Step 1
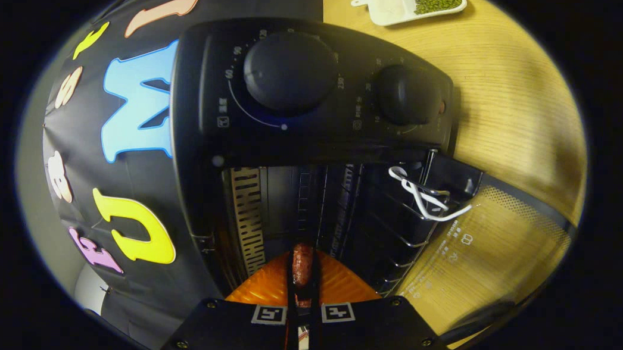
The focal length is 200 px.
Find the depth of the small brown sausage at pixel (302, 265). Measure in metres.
0.102 meters.
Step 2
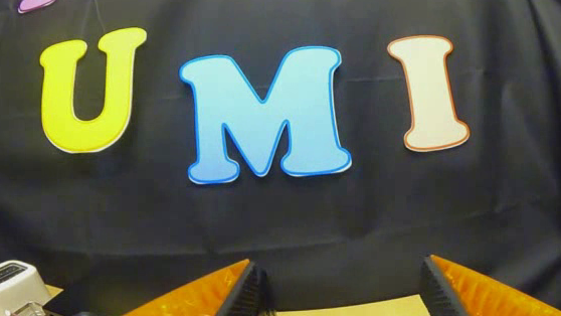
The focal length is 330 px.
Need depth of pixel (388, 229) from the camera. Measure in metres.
0.631 meters.
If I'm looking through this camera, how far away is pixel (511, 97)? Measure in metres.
0.621 meters.
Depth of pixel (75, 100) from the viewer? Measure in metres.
0.623 meters.
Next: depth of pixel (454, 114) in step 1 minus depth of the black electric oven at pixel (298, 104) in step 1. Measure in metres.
0.055 meters.
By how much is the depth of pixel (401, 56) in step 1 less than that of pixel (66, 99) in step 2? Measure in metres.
0.538 meters.
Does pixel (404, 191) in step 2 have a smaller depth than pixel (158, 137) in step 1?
No.
